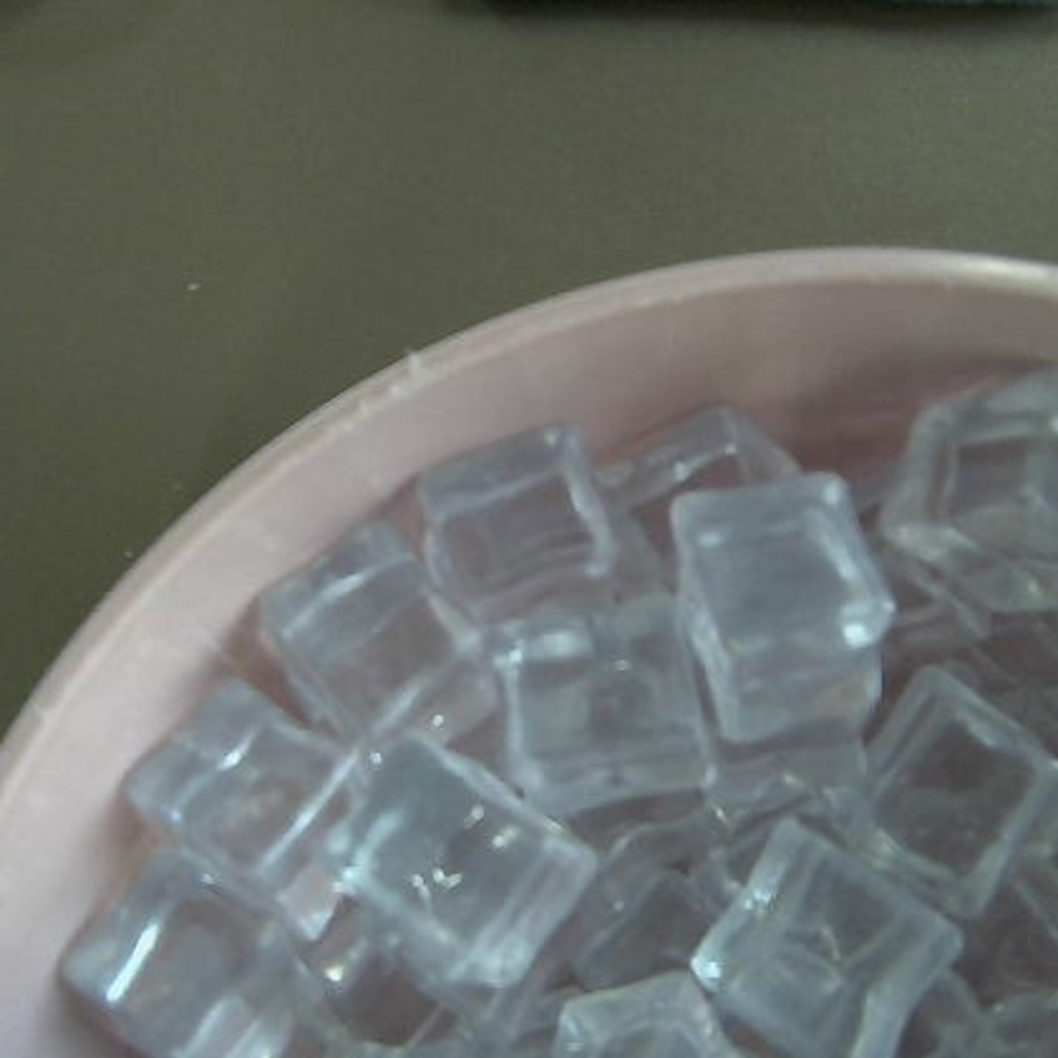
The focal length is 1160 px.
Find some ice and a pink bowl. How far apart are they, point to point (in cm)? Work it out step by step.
Ice: pixel (1021, 500), depth: about 13.2 cm
Pink bowl: pixel (832, 343), depth: about 13.5 cm
Offset in the image plane: about 2.8 cm
Depth offset = 13.5 - 13.2 = 0.3 cm
Straight-line distance = sqrt(offset in the image plane^2 + depth offset^2) = sqrt(2.8^2 + 0.3^2) = 2.8 cm
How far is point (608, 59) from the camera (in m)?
0.233
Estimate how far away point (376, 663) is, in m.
0.146
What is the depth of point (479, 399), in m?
0.131
